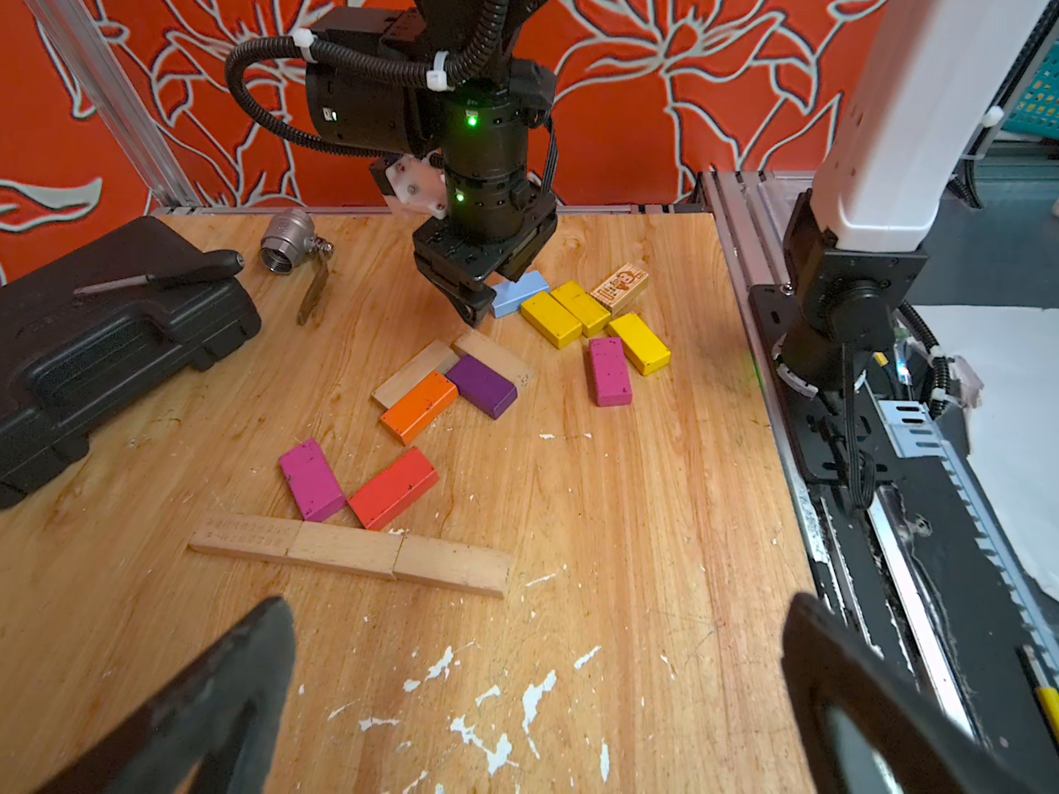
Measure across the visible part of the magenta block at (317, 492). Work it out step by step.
Physical span ≈ 6.2 cm
Edges: (294, 448), (330, 517)
Apparent span = √((330 - 294)² + (517 - 448)²) = 78 px
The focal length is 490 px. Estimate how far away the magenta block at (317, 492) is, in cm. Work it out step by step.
Depth = focal length · physical span / apparent span = 490 · 6.2 / 78 = 38.9 cm
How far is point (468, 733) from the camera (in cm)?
28.0
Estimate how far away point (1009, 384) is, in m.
0.41
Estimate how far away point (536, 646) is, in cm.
30.7
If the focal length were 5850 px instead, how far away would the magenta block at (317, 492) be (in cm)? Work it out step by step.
Depth = focal length · physical span / apparent span = 5850 · 6.2 / 78 = 465.0 cm
